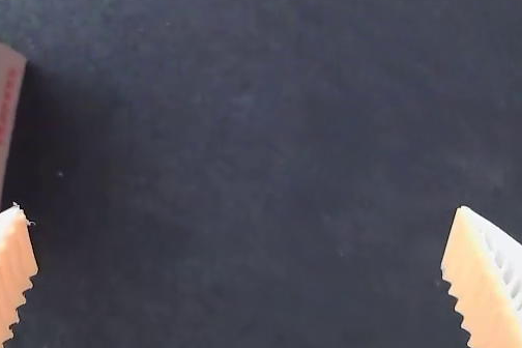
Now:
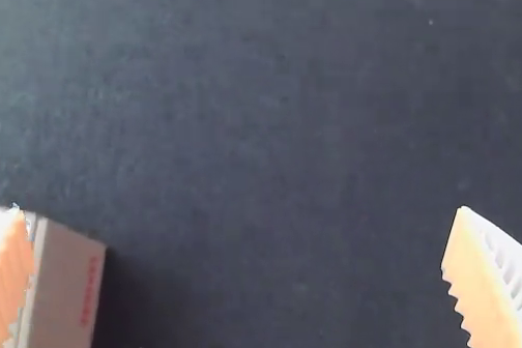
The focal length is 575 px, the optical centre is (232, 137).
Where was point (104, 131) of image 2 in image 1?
out of view
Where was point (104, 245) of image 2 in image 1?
[24, 58]
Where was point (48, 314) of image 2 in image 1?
out of view
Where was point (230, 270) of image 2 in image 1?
[159, 81]
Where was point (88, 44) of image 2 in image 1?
out of view
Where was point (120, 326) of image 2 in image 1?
[38, 150]
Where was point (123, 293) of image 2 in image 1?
[42, 112]
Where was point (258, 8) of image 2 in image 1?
out of view
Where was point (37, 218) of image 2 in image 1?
out of view
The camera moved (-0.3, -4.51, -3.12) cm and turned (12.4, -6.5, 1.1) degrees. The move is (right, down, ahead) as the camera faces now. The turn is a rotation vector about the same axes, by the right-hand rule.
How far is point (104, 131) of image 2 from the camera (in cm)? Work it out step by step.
In image 1: out of view, so can't triangulate
Depth by eye ≈ 39.7 cm
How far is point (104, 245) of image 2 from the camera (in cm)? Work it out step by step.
In image 1: (24, 58)
Lens distortion: too large to triangulate
Depth by eye ≈ 36.3 cm
